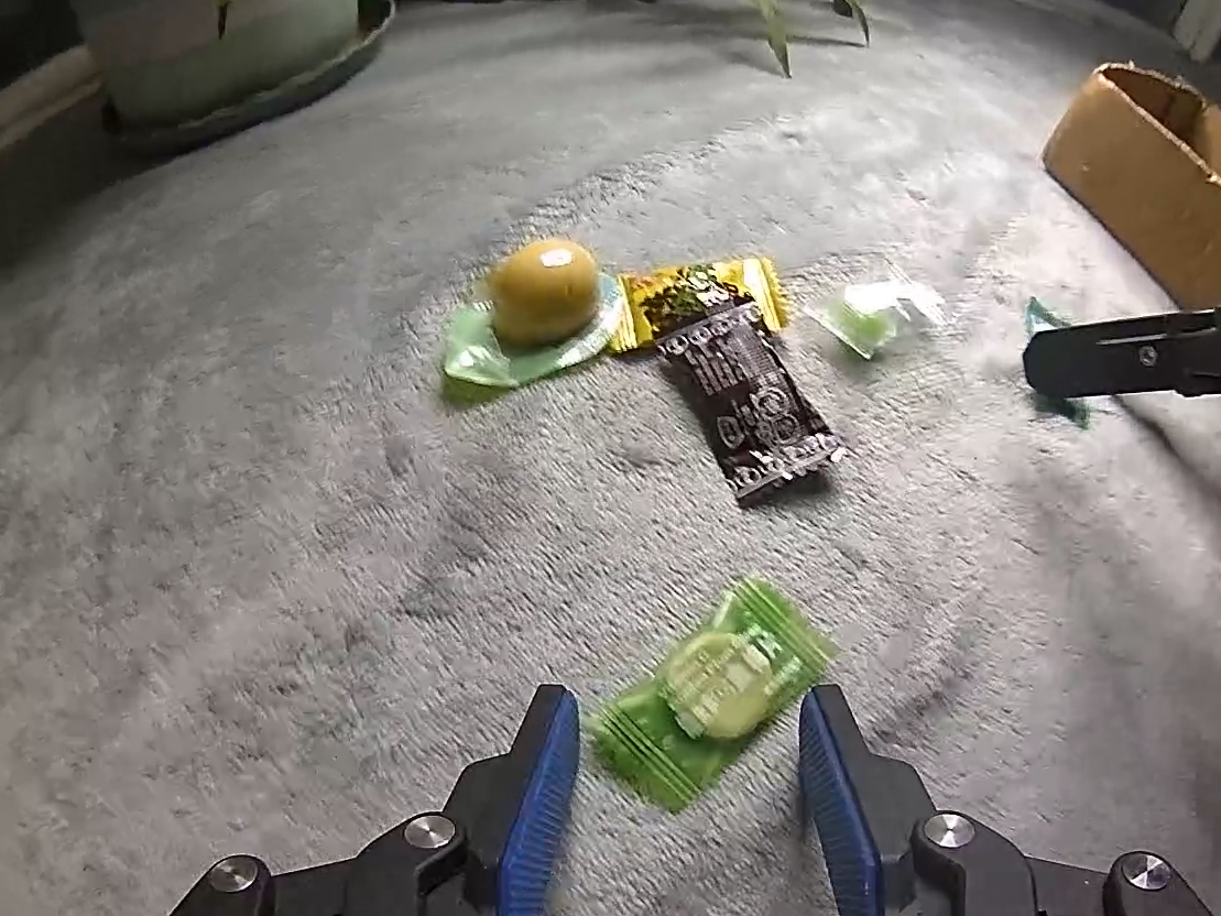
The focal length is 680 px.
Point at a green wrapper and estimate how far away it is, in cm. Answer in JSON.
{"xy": [754, 658], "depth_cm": 13.2}
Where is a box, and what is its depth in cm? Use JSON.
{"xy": [1183, 186], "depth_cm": 19.7}
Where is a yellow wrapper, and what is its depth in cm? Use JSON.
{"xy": [656, 301], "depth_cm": 16.9}
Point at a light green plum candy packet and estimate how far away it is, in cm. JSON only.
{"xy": [472, 350], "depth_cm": 16.0}
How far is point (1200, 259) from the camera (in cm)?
20.9
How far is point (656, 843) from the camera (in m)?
0.119
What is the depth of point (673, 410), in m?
0.163
